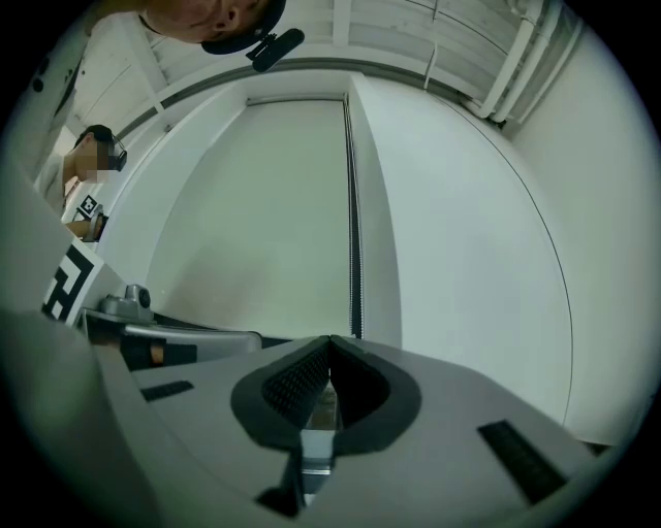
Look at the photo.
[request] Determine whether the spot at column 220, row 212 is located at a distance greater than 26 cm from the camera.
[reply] yes
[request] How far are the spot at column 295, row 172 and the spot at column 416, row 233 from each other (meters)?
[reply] roughly 0.497 m
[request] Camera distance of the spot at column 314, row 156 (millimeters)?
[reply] roughly 571 mm
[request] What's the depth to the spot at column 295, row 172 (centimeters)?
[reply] roughly 53.2 cm
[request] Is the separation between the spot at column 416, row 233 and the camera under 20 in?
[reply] yes
